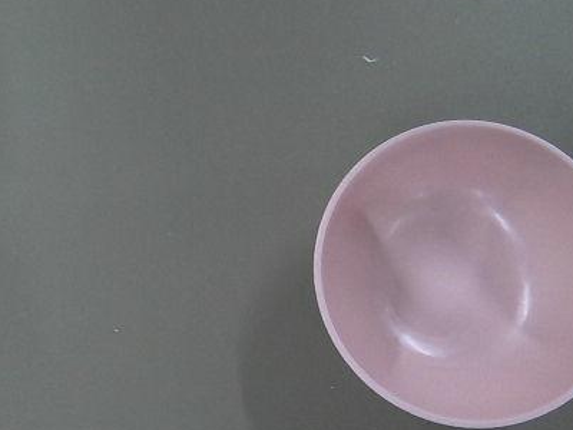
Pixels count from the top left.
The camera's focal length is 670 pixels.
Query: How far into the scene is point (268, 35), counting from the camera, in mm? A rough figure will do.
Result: 373 mm
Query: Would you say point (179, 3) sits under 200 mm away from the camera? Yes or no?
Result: No
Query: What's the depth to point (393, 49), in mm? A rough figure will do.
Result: 373 mm
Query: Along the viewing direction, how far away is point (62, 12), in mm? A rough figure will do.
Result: 372 mm
